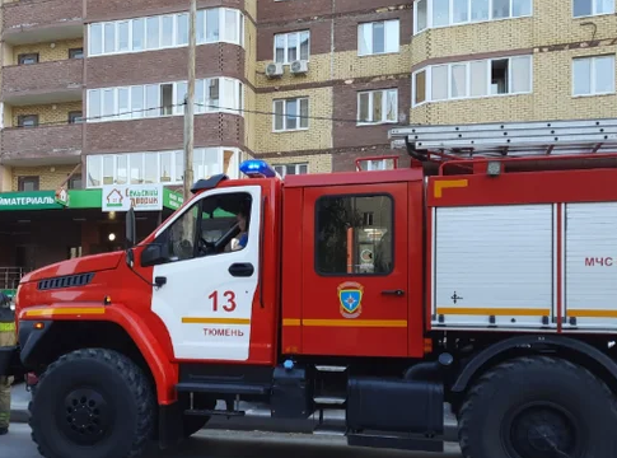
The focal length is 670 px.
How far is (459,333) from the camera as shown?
5.65 meters

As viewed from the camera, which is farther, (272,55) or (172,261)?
(272,55)

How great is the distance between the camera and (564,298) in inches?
209

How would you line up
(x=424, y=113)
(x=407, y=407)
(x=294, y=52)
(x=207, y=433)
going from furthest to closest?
(x=294, y=52) > (x=424, y=113) > (x=207, y=433) > (x=407, y=407)

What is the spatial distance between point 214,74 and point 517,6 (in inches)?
411

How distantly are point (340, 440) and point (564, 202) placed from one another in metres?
4.02

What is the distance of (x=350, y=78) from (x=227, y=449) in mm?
20342

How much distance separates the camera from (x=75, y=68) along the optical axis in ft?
86.4

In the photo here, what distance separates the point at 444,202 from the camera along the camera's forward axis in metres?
5.57

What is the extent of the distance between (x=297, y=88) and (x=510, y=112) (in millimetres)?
8414

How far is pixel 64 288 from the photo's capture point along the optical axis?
6321 millimetres

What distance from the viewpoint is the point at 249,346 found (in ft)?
19.3

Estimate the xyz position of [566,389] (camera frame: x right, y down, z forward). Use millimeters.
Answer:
(1978, 1239, 5163)

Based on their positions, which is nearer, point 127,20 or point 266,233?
point 266,233

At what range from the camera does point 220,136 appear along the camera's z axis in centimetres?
2400

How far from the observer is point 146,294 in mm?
6086

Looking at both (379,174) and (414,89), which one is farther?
(414,89)

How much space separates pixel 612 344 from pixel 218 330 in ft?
10.8

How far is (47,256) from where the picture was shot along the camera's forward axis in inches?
1077

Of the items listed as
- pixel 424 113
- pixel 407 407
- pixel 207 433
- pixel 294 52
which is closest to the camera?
pixel 407 407

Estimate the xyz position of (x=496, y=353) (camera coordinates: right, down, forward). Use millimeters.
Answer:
(1504, 996, 5370)

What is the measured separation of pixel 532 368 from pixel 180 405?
10.2 feet

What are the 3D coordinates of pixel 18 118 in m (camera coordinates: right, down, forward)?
(-12.72, -4.82, 28.87)
